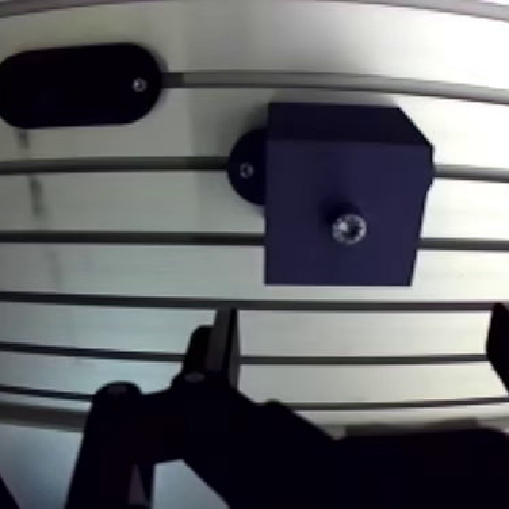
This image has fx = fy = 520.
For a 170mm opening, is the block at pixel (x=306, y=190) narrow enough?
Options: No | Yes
Yes
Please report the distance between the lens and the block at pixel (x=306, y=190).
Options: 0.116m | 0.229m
0.229m
